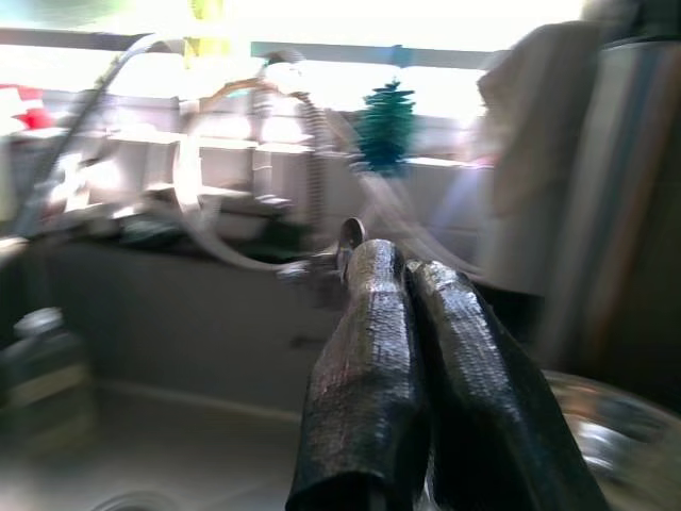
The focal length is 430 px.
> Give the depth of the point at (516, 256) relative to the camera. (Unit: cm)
40 cm
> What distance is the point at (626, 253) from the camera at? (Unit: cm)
28 cm
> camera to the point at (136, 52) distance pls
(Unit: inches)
17 in
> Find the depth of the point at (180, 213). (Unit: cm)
52 cm
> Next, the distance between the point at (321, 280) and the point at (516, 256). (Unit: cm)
19 cm
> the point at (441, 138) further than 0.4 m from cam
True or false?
True
